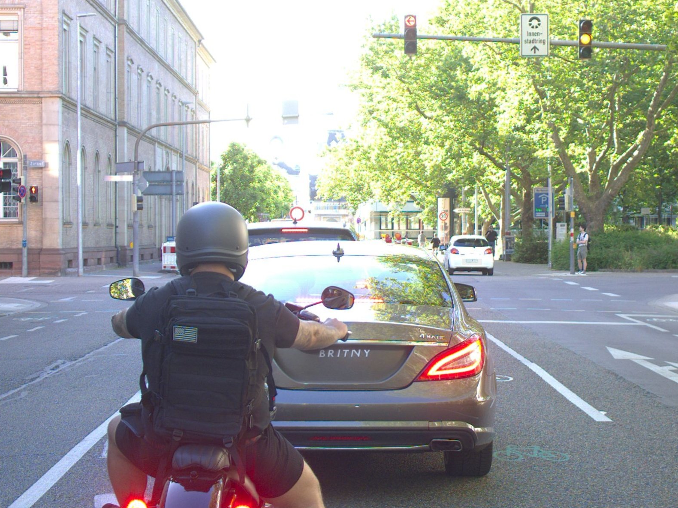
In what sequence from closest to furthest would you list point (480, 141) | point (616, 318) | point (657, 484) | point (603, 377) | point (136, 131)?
point (657, 484)
point (603, 377)
point (616, 318)
point (136, 131)
point (480, 141)

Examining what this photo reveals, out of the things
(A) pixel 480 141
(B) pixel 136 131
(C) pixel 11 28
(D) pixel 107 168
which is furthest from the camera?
(A) pixel 480 141

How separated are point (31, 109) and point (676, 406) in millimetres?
38205

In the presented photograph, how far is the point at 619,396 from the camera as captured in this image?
1362cm

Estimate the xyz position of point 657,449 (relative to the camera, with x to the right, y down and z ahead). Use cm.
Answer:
(225, 137, 1036)

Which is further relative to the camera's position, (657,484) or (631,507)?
(657,484)

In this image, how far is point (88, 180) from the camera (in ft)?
169

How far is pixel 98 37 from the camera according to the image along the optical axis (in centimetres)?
5387

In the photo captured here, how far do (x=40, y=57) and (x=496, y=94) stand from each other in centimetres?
2005

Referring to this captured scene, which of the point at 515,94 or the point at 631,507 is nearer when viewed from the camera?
the point at 631,507

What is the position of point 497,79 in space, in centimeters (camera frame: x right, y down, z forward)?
(643, -705, 5976)

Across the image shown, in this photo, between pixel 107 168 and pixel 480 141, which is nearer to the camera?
pixel 107 168

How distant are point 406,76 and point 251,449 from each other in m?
70.5

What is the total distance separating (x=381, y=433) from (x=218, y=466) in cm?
322

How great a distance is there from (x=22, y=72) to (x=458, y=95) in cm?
2416

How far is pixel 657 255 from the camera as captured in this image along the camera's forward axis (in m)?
53.0

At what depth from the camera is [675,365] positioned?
17.4m

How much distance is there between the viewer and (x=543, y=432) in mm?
11194

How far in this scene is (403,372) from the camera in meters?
7.99

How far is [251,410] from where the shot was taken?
4.80 meters

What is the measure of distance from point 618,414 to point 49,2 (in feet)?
129

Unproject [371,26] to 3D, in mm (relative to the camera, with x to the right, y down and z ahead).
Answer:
(1643, -11575, 75160)

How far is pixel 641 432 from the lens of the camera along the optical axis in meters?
11.3
